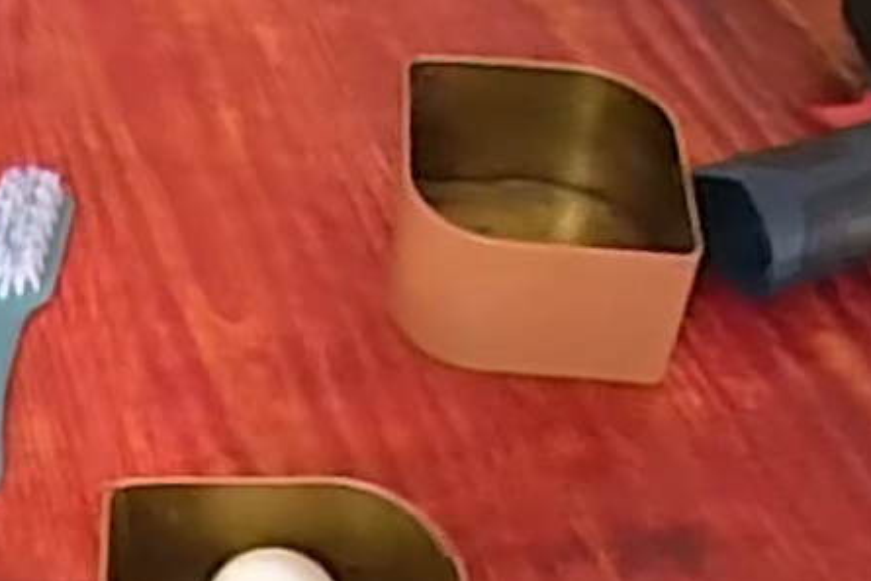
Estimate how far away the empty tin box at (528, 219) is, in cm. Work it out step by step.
Edges: (546, 61), (546, 377)
Actual span ≈ 11.1 cm
Span in the image = 377 − 61 = 316 px
Focal length ≈ 1580 px
Depth = focal length × actual span / span in the image = 1580 × 11.1 / 316 = 55.5 cm
